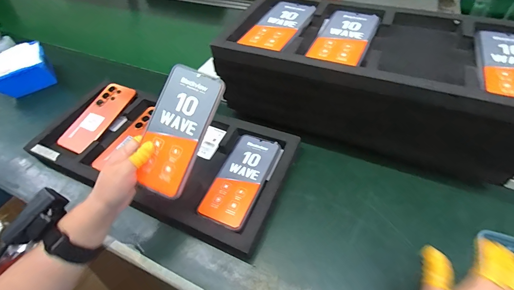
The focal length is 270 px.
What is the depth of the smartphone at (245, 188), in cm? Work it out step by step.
Edge pixels: (264, 139), (216, 222)
True size parallel to the image plane ≈ 16.0 cm
Size in the image = √((264 − 216)² + (222 − 139)²) = 96 px
Depth = focal length × true size / size in the image = 270 × 16.0 / 96 = 45.0 cm
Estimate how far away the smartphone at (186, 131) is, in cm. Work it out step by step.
Edge pixels: (200, 72), (150, 190)
True size parallel to the image plane ≈ 17.5 cm
Size in the image = √((200 − 150)² + (190 − 72)²) = 128 px
Depth = focal length × true size / size in the image = 270 × 17.5 / 128 = 36.9 cm
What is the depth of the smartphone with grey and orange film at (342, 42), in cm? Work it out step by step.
Edge pixels: (305, 56), (379, 18)
True size parallel to the image plane ≈ 13.4 cm
Size in the image = √((379 − 305)² + (56 − 18)²) = 83 px
Depth = focal length × true size / size in the image = 270 × 13.4 / 83 = 43.6 cm
